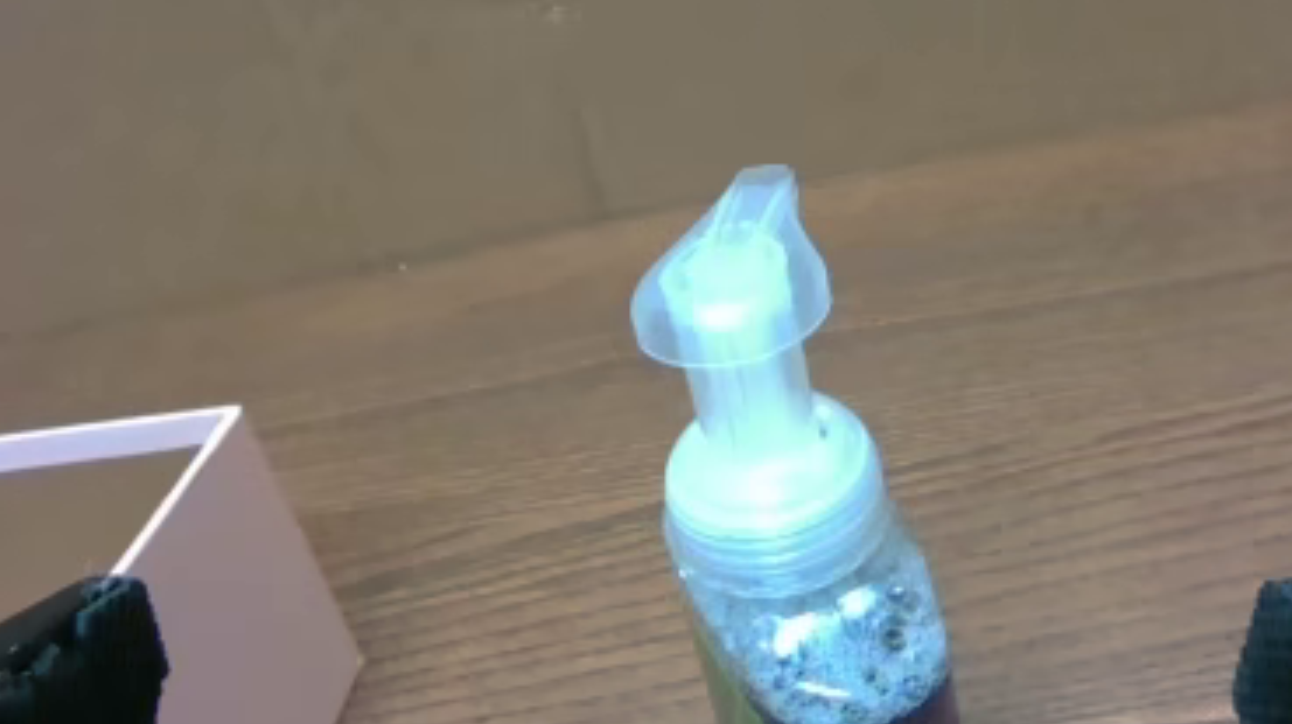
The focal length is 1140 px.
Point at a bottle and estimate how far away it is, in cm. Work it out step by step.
Position in the image: (796, 603)
Opposite edges: (677, 568), (896, 505)
Size in the image = √((896 - 677)² + (568 - 505)²) = 228 px
Actual size ≈ 4.2 cm
Depth = focal length × actual size / size in the image = 1140 × 4.2 / 228 = 21.0 cm
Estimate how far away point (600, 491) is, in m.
0.423
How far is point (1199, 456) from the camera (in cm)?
36.6
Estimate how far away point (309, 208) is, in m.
0.649
